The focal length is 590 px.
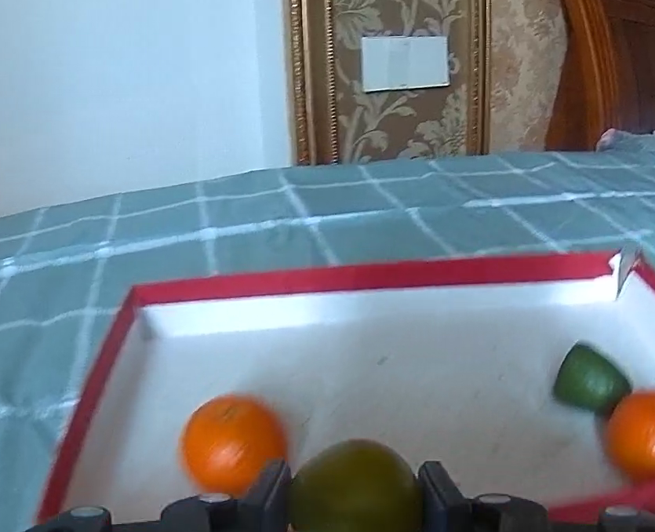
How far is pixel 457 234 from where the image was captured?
1.574 feet

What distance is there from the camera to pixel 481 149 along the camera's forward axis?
107.6 cm

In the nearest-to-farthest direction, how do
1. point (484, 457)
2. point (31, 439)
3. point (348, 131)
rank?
point (484, 457)
point (31, 439)
point (348, 131)

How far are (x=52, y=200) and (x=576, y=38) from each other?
3.357 feet

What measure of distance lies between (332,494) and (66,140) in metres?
0.791

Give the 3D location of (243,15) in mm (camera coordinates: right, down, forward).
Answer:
(-133, -394, 852)

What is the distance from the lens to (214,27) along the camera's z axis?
2.745 ft

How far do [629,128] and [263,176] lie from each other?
92.0cm

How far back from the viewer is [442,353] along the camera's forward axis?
1.030 feet

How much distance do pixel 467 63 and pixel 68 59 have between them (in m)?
0.669

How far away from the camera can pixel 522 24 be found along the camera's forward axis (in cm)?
109.9

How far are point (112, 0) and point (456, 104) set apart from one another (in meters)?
0.608

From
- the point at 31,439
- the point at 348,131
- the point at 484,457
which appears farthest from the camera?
the point at 348,131

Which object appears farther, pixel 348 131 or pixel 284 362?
pixel 348 131

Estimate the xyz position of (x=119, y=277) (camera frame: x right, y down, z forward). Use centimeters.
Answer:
(-15.9, 0.6, 42.9)

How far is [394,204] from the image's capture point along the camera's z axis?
0.550m

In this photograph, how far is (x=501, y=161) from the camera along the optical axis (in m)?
0.688

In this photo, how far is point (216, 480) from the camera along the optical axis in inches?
8.25

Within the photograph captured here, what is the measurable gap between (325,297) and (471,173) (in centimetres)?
36.0

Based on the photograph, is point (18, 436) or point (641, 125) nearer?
point (18, 436)

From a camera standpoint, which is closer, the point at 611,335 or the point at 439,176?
the point at 611,335

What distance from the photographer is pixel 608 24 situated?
1081 millimetres

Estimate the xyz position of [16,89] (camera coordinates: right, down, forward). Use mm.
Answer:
(-437, -259, 718)
